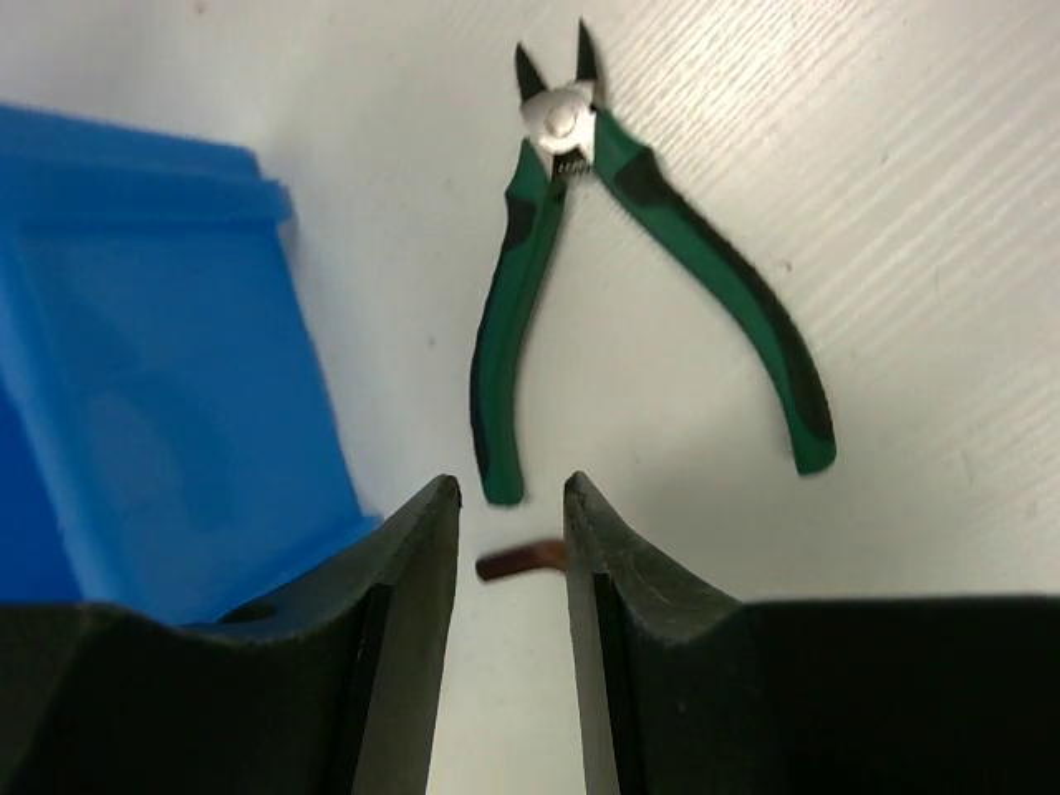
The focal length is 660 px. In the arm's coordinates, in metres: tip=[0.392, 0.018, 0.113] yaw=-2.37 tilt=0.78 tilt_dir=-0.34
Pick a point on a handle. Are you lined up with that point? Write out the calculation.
Handle: at (623, 164)
Going straight down, the gripper lands at: (615, 414)
Error right in the image ~ 0.007 m
Error up in the image ~ 0.079 m
Image right, in the arm's axes = (cos(yaw), sin(yaw)) = (cos(-2.37), sin(-2.37)) = (-0.717, -0.697)
Image up, in the arm's axes = (-sin(yaw), cos(yaw)) = (0.697, -0.717)
Move = error right * image right + error up * image up = 0.007 * (-0.717, -0.697) + 0.079 * (0.697, -0.717) = (0.050, -0.062) m
New position = tip + move = (0.392, 0.018) + (0.050, -0.062) = (0.442, -0.044) m
Length of the move = sqrt(0.050**2 + (-0.062)**2) = 0.080 m
Lined up (within 0.02 m)? 0.080 >= 0.02, so no
